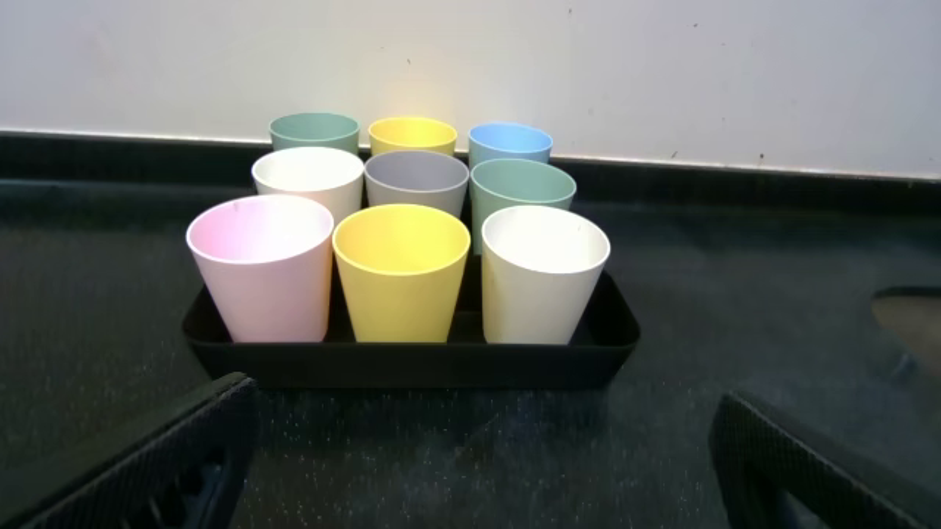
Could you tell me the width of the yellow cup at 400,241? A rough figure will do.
~64 millimeters
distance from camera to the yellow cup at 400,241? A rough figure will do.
~296 millimeters
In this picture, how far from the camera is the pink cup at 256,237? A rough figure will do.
~286 millimeters
